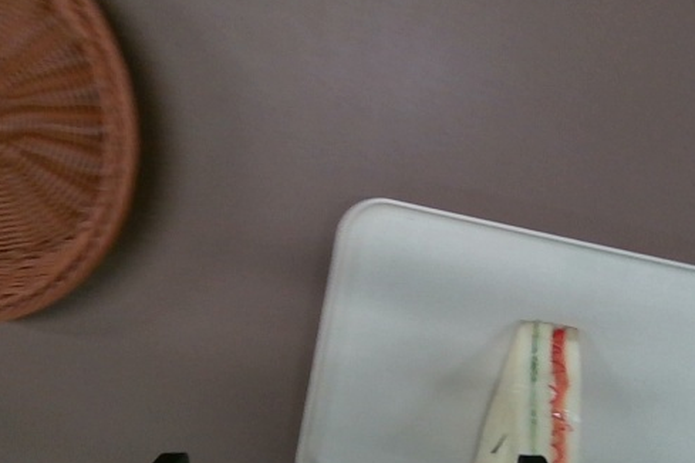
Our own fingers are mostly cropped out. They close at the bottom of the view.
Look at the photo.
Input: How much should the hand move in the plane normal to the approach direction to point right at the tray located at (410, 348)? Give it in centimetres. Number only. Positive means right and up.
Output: [2.3, -5.0]
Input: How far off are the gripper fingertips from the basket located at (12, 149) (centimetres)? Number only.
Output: 40.9
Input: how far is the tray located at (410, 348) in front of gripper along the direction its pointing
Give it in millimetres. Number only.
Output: 291
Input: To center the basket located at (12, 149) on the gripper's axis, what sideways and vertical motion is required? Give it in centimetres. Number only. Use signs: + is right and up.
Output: [-28.0, 11.1]
